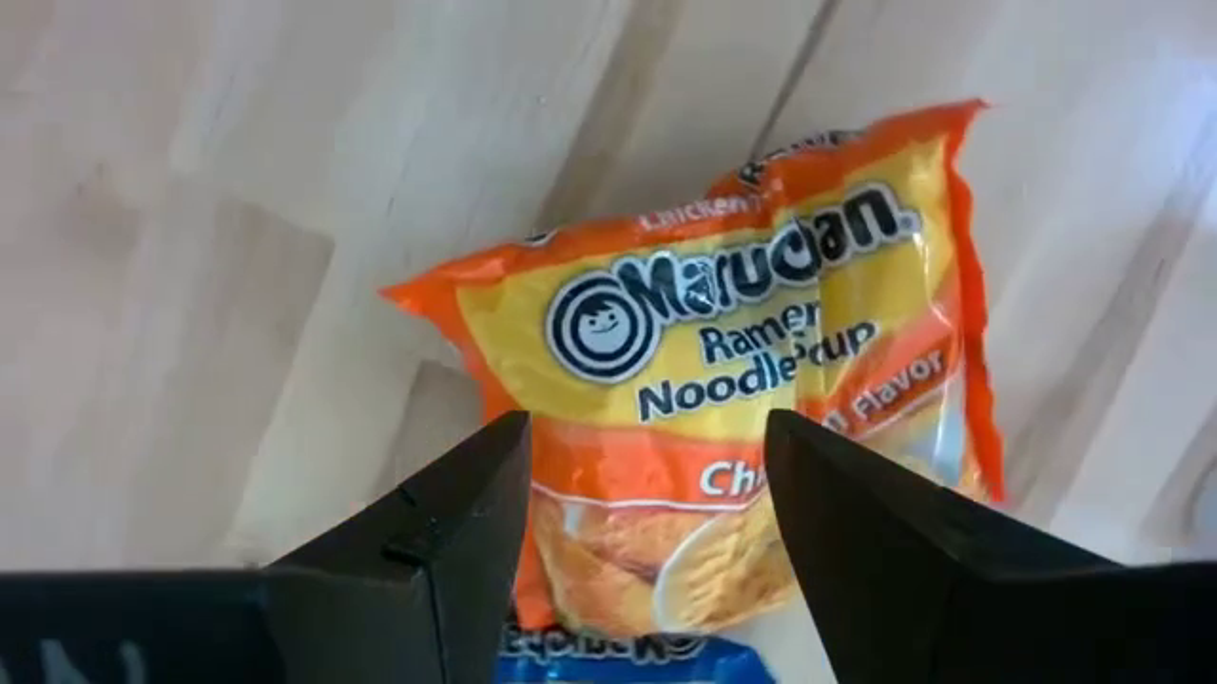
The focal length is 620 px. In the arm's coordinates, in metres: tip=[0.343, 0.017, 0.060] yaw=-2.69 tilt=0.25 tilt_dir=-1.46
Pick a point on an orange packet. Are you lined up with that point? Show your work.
Orange packet: pixel (723, 380)
Spot straight below the gripper: (647, 417)
Error right in the image ≈ 0.017 m
Error up in the image ≈ 0.007 m
Image right, in the arm's axes = (cos(yaw), sin(yaw)) = (cos(-2.69), sin(-2.69)) = (-0.900, -0.436)
Image up, in the arm's axes = (-sin(yaw), cos(yaw)) = (0.436, -0.900)
Move = error right * image right + error up * image up = 0.017 * (-0.900, -0.436) + 0.007 * (0.436, -0.900) = (-0.012, -0.014) m
New position = tip + move = (0.343, 0.017) + (-0.012, -0.014) = (0.331, 0.003) m
Length of the move = sqrt((-0.012)^2 + (-0.014)^2) = 0.018 m
Lined up (within 0.02 m)? 0.018 < 0.02, so yes
